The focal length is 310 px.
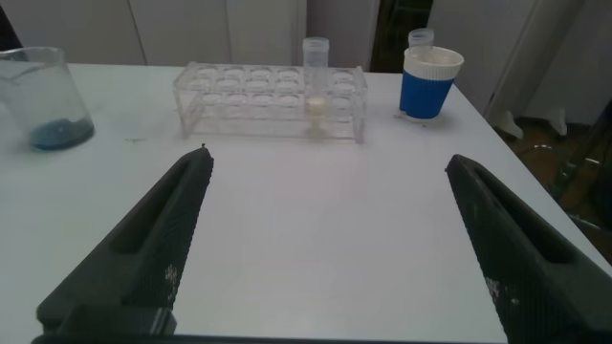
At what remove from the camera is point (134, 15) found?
4.221ft

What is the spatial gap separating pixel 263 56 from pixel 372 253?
1079mm

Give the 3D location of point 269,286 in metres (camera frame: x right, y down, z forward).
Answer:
(-0.028, 0.090, 0.253)

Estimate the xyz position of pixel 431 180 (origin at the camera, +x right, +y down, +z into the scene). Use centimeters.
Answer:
(14.7, 0.5, 35.6)

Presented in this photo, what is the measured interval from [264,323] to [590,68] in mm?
2147

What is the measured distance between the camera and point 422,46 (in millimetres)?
415

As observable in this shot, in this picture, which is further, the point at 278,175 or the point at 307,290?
the point at 278,175

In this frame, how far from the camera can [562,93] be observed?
1.70 m

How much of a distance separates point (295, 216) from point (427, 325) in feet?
0.48

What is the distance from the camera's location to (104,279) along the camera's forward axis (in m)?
0.07

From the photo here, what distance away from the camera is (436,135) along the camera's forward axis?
1.407 ft

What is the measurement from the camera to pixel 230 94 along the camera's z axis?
39.0cm

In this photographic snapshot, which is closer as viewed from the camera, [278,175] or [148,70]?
[278,175]

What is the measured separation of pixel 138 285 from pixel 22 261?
28.5 centimetres

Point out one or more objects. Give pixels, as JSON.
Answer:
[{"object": "clear tube", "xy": [420, 38]}]

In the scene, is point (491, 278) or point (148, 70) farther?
point (148, 70)

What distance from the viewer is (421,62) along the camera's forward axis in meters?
0.40

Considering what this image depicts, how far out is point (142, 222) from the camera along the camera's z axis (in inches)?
3.38
